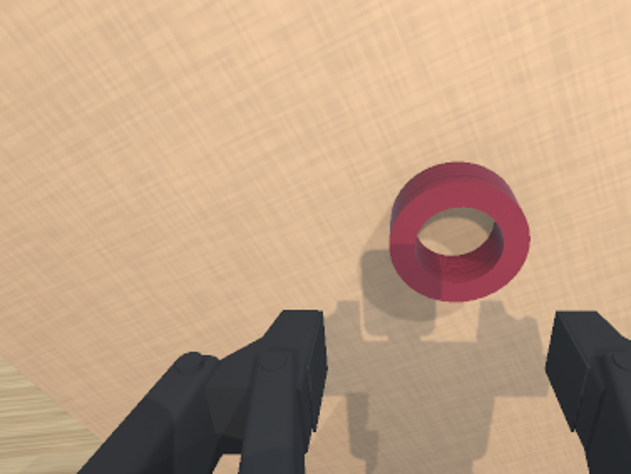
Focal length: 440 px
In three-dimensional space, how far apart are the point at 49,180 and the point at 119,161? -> 3.1 centimeters
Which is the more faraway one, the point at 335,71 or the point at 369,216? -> the point at 369,216
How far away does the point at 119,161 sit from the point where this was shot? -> 18.3 centimeters
